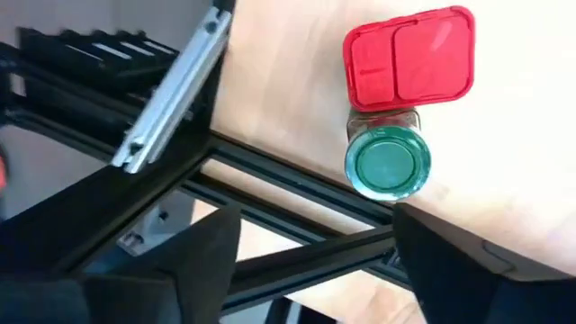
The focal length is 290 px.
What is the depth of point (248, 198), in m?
0.302
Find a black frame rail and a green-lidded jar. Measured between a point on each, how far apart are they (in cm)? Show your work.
Black frame rail: at (269, 175), depth ≈ 27.7 cm
Green-lidded jar: at (387, 164), depth ≈ 15.1 cm
Difference across the image ≈ 7.0 cm
Depth difference = 27.7 - 15.1 = 12.6 cm
Total distance = sqrt(difference across the image^2 + depth difference^2) = sqrt(7.0^2 + 12.6^2) = 14.4 cm
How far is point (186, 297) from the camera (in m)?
0.062
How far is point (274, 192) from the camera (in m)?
0.299
